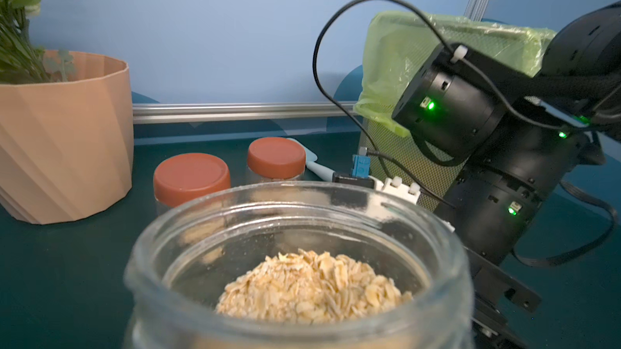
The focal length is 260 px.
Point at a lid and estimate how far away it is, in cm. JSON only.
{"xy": [276, 159], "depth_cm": 31.2}
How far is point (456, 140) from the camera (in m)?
0.185
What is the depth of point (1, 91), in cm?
23.6
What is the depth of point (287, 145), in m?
0.348
